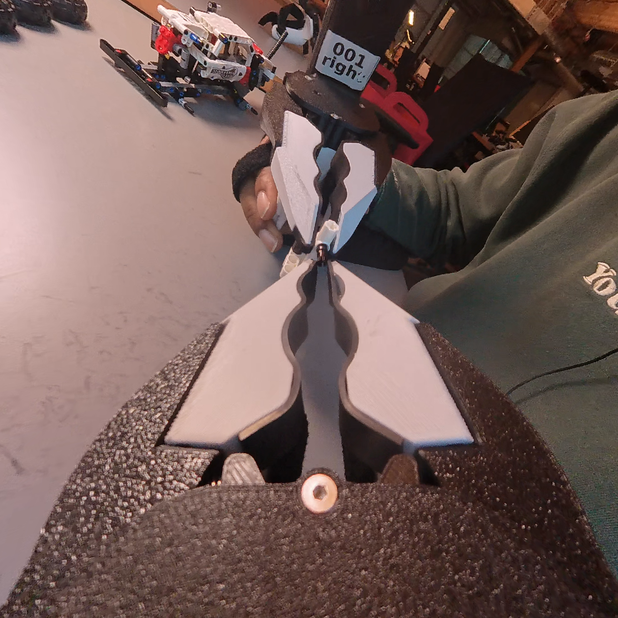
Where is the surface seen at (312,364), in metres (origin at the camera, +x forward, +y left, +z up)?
(0.235, -0.005, -0.041)

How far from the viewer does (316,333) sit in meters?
0.257

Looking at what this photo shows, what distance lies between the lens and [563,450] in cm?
17.1

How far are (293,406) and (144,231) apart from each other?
21.3 cm

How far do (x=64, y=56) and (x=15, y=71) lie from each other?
72 mm

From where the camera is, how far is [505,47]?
4568 millimetres

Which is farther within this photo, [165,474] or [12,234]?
[12,234]

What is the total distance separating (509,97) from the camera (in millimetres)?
872

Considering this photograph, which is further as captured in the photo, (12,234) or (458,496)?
(12,234)

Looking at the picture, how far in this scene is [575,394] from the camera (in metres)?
0.177

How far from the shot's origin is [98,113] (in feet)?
0.953

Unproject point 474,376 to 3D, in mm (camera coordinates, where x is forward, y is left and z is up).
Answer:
(77, -43, -17)

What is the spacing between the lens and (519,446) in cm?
6.2

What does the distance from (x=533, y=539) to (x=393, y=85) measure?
4.937ft

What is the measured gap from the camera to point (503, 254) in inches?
10.02

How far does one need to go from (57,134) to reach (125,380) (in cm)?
21.5

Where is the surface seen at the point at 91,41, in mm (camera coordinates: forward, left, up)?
(362, 247, 308)

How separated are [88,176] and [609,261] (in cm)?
36.9

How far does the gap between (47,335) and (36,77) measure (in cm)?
26.3

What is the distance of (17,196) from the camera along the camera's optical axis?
0.663ft
